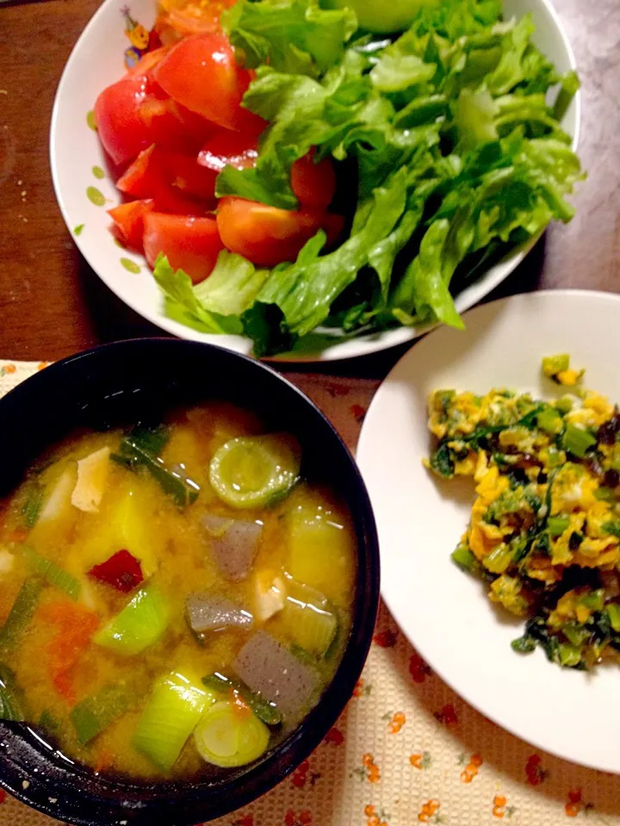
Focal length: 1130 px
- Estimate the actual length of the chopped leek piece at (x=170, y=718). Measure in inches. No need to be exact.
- About 1 inch.
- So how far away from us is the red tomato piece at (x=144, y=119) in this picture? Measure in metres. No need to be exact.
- About 0.39 metres.
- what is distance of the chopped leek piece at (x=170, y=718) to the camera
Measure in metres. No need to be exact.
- About 0.35 metres.
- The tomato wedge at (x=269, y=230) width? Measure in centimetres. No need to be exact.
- About 2 centimetres.
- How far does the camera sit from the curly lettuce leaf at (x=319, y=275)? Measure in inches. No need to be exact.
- About 14 inches.
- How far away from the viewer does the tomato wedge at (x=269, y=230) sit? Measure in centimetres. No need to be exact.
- About 38 centimetres.
